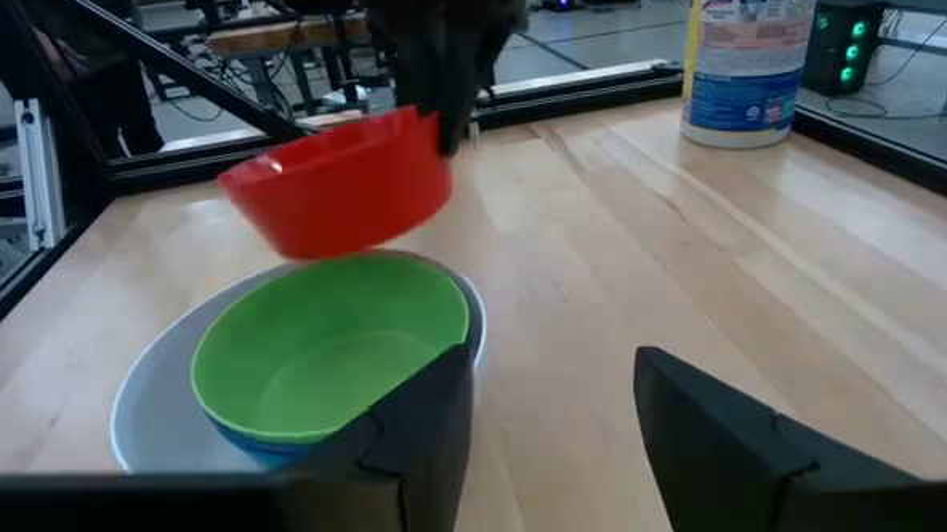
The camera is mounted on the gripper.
> How far off are the gripper fingertips from the red bowl at column 332, row 194? (Unit: centimeters) Just the number.
15.3
> Relative to the TCP, is the green bowl at column 332, row 332 off to the right? Write 1 for yes and 0 for no.
0
> What depth does the camera see the green bowl at column 332, row 332 at? (Unit: centimeters) Just the number.
29.8
